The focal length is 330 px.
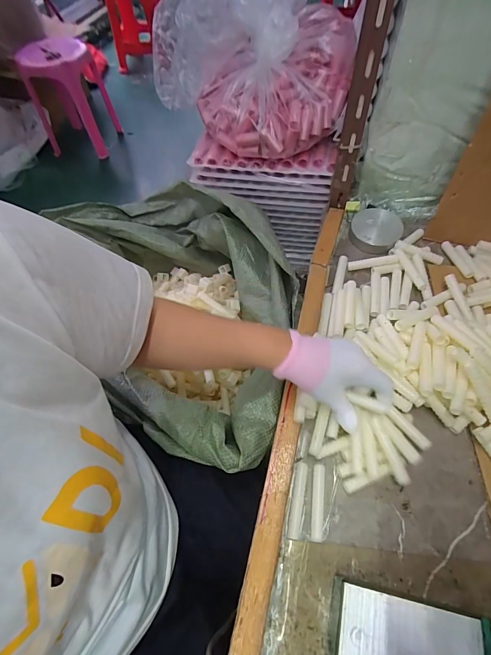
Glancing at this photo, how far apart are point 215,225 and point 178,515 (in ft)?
1.61

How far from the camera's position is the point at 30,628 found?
0.21 meters

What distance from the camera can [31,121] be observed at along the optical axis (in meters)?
2.01

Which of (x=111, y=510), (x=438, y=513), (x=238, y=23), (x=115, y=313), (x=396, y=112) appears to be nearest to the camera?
(x=111, y=510)

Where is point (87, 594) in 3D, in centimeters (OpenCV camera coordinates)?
(-12.7, 21.7, 26.8)

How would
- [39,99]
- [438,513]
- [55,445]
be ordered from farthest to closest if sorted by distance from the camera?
[39,99] → [438,513] → [55,445]

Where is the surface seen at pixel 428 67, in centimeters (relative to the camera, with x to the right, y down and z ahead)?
(25.7, -36.1, 47.1)

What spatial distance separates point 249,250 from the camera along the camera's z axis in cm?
62.6

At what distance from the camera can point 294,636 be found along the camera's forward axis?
308 millimetres

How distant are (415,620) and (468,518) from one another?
134 millimetres

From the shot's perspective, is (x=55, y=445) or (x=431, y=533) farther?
(x=431, y=533)

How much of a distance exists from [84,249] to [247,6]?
59.3cm

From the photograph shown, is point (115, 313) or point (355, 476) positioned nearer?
point (115, 313)

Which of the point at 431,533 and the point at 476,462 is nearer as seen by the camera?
the point at 431,533

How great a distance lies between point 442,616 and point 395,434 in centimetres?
16.4

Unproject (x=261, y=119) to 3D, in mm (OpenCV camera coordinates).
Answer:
(32, -358, 597)

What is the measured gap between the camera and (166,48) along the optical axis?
67.9 cm

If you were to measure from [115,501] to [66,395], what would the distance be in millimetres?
94

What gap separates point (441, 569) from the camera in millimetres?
329

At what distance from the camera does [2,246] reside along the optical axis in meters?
0.20

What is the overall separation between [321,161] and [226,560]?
667 millimetres

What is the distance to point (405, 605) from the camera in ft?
0.92

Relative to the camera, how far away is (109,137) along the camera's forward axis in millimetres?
2071
